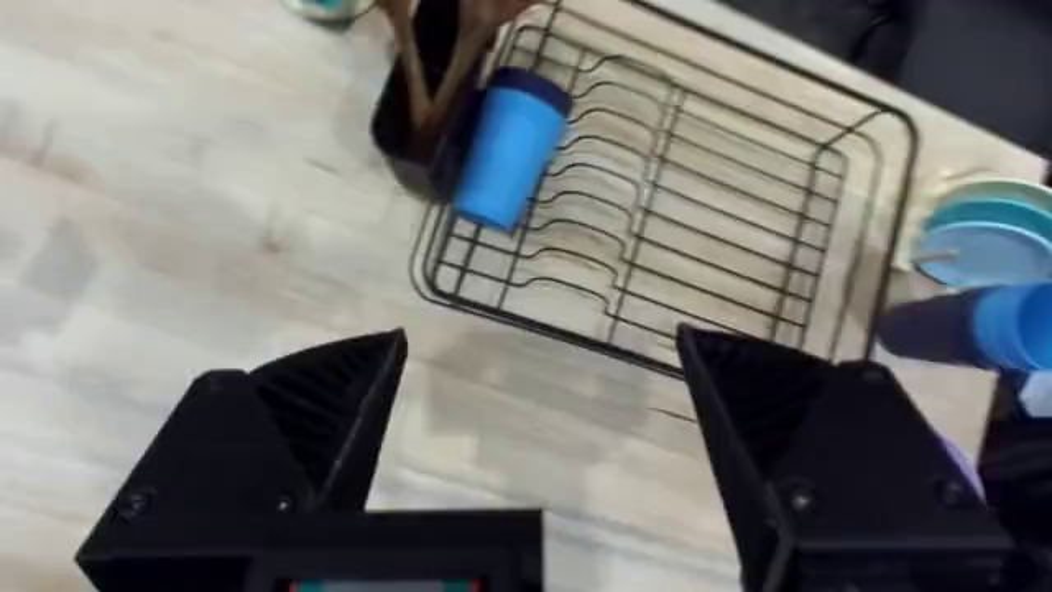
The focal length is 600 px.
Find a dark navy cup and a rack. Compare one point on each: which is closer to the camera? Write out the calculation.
Dark navy cup: at (528, 104), depth ≈ 46.5 cm
Rack: at (714, 183), depth ≈ 61.5 cm
Depths: 46.5 < 61.5
Closer: dark navy cup
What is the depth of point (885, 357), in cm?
63.3
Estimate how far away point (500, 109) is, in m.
0.47
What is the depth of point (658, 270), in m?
0.59
